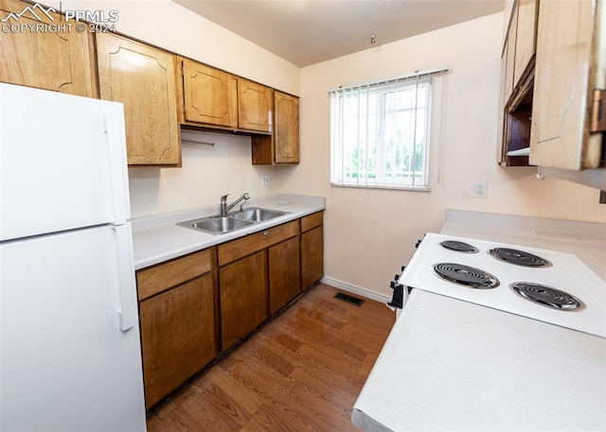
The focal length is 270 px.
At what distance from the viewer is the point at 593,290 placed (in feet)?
3.28

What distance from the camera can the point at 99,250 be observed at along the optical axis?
1.04 m

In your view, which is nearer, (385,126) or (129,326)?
(129,326)

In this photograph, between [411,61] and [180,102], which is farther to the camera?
[411,61]

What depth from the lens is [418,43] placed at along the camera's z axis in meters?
2.17

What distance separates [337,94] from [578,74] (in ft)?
7.70

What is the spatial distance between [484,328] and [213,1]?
7.32 ft

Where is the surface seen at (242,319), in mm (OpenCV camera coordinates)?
(-436, 755, 1976)

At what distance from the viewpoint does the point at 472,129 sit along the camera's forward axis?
6.65 feet

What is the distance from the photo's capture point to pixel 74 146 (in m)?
0.96

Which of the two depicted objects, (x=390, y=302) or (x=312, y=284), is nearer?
(x=390, y=302)

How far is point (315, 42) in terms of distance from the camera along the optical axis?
2.28 meters

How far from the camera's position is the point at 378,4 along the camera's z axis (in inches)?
69.6

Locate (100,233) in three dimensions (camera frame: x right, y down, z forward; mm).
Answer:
(-774, 65, 1044)

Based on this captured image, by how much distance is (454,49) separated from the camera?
6.68 feet

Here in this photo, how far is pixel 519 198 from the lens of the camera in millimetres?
1903

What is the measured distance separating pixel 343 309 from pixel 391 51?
228 cm

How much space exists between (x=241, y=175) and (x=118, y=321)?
5.70ft

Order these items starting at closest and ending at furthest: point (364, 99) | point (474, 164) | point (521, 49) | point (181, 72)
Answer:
1. point (521, 49)
2. point (181, 72)
3. point (474, 164)
4. point (364, 99)

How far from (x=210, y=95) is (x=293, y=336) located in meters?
1.89

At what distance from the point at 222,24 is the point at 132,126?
44.3 inches

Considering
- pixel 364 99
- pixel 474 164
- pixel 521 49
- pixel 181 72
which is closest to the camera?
pixel 521 49

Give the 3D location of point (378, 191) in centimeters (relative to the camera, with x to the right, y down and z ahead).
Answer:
(69, -23, 250)
